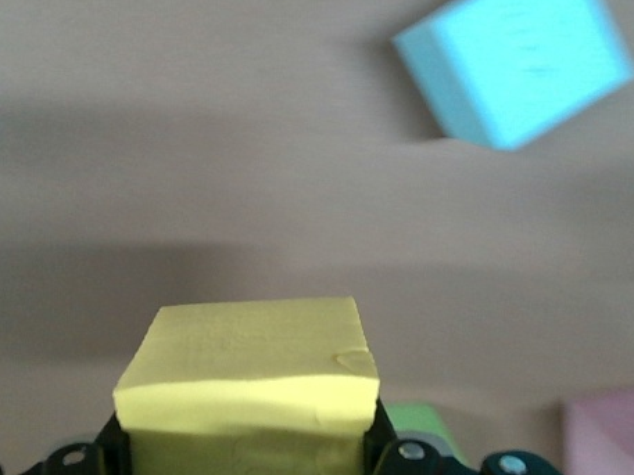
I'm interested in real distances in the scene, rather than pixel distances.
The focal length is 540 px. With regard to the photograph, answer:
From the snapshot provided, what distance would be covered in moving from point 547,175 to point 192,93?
189 mm

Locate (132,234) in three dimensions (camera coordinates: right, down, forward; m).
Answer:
(-0.094, -0.001, 0.269)

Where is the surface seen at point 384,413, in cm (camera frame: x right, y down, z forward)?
(1.7, 4.4, 13.7)

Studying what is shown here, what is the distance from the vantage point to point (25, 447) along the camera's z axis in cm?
29.2

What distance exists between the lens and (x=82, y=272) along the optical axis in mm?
270

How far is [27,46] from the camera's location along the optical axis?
240 mm

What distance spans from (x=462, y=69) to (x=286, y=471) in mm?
160

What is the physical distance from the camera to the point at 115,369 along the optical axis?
0.286 meters

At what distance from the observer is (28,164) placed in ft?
0.831

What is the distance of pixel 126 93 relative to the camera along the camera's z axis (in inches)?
9.87

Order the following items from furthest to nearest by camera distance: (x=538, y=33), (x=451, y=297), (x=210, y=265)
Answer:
(x=451, y=297) > (x=210, y=265) > (x=538, y=33)

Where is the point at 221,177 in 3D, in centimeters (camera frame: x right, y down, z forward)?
(-4.8, -3.0, 26.7)

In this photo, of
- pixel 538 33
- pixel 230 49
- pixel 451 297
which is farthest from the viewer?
pixel 451 297

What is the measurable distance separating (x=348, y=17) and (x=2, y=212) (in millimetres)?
197

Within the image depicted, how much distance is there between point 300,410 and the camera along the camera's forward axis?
124 mm

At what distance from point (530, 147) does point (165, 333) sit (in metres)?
0.217

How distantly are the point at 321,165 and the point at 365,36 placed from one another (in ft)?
0.219

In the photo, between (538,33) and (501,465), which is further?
(538,33)

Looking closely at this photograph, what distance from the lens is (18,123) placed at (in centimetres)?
24.8

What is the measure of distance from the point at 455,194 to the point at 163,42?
0.166 meters

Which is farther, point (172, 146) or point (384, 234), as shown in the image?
point (384, 234)

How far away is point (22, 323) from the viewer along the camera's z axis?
274 mm
